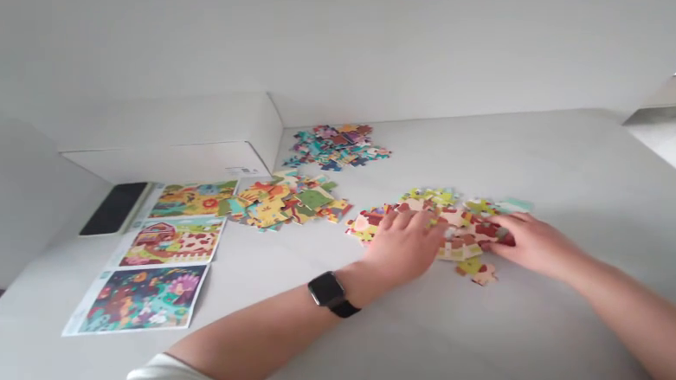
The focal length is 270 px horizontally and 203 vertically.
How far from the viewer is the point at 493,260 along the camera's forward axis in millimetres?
401

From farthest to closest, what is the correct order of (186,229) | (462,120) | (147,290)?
(462,120) → (186,229) → (147,290)

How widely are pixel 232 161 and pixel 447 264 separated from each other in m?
0.506

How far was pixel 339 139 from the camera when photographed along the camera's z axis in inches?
26.68

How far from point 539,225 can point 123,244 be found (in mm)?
707

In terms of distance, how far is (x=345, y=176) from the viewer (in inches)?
23.30

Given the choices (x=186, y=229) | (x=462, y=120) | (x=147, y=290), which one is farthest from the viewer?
(x=462, y=120)

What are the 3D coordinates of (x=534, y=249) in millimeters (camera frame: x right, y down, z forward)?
(261, 104, 327)

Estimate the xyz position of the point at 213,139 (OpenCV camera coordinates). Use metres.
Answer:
(-0.260, -0.142, 0.625)

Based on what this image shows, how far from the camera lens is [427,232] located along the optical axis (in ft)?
1.176

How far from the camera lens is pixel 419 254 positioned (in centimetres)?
34.8

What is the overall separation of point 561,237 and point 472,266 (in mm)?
137

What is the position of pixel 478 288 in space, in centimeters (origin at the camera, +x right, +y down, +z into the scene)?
(20.7, 19.3, 36.9)

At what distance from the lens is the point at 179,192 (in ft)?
2.046

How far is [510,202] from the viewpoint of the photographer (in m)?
0.478

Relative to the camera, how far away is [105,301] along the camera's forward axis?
1.523ft

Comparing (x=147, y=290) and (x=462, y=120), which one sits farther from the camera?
(x=462, y=120)

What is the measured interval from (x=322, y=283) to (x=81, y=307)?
0.424 metres

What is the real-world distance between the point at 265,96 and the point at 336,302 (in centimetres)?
57.8

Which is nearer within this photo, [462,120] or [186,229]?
[186,229]

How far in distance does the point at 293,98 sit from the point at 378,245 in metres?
0.607

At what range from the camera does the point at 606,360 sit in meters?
0.275

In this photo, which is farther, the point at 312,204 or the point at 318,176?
the point at 318,176
